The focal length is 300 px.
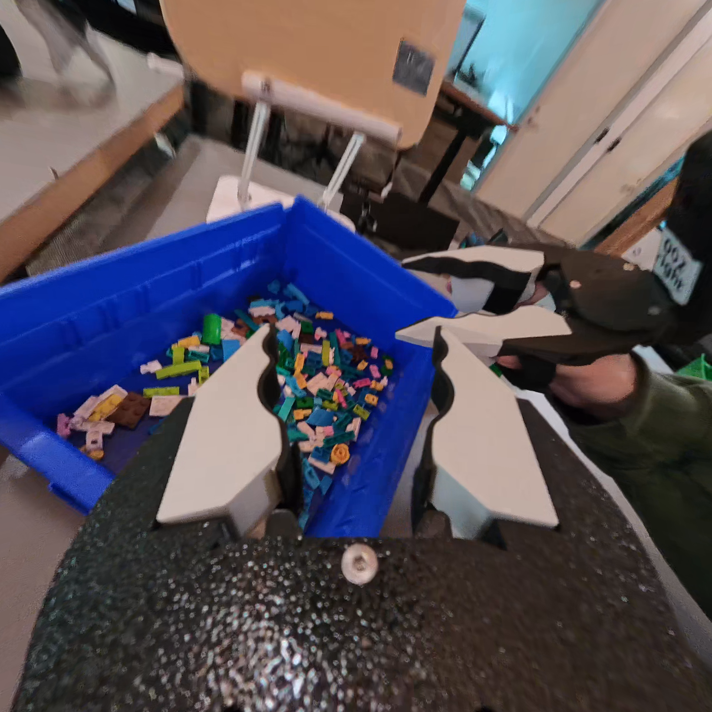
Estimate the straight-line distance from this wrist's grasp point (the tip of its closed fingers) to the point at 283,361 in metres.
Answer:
0.164

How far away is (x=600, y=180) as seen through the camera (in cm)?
394.3

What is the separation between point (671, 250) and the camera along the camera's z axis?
16.9cm

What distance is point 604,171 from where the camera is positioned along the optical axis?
384.3cm

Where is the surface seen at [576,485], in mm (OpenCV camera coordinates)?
(49, 29, 66)

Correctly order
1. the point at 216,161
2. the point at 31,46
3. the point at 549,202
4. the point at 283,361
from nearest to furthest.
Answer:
1. the point at 283,361
2. the point at 31,46
3. the point at 216,161
4. the point at 549,202

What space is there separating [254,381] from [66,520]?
18.6 cm

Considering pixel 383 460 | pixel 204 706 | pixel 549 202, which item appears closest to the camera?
pixel 204 706

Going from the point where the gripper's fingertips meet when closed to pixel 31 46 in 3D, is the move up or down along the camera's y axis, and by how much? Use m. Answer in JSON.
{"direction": "up", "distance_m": 0.325}

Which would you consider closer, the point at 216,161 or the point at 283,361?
the point at 283,361

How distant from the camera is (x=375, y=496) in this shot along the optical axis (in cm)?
17.1

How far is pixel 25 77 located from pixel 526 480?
0.518m

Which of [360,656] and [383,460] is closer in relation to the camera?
[360,656]

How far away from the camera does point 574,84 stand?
315.4 centimetres

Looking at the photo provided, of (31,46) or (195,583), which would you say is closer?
(195,583)

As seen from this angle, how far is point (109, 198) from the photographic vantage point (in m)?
0.355

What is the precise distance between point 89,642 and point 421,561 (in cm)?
5.1

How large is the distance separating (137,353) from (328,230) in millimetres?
215

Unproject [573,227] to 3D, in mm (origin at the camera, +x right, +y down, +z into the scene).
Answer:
(3240, -1912, 4458)

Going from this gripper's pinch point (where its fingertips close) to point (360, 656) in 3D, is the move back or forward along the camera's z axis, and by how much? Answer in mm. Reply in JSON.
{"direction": "back", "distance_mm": 112}

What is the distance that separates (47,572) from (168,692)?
206mm

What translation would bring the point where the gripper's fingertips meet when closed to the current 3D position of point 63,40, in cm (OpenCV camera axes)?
(-29.4, -30.2, 14.8)

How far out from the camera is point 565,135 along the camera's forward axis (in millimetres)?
3520

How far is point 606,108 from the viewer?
10.984 ft

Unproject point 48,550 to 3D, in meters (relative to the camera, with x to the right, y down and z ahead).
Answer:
(-0.173, 0.109, 0.168)

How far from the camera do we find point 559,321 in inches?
7.17

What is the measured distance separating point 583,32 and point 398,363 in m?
4.379
